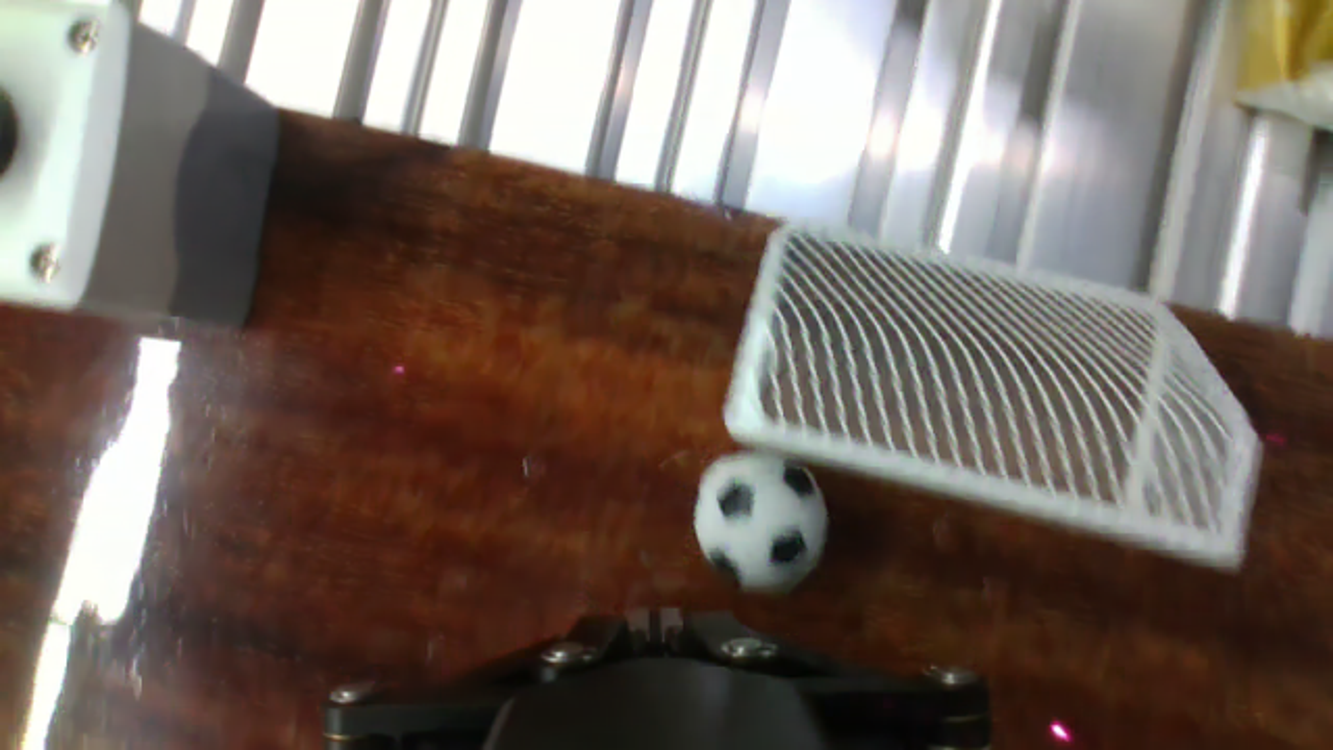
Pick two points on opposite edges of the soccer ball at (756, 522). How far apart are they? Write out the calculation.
Actual span ≈ 3.5 cm
Opposite edges: (694, 522), (827, 522)
Span in the image = 827 - 694 = 133 px
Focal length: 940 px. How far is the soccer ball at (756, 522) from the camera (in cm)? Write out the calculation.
Depth = focal length · actual span / span in the image = 940 · 3.5 / 133 = 24.7 cm
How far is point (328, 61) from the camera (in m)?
0.29
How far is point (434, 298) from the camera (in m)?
0.28
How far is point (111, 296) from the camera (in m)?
0.23
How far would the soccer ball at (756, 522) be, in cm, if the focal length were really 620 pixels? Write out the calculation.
Depth = focal length · actual span / span in the image = 620 · 3.5 / 133 = 16.3 cm
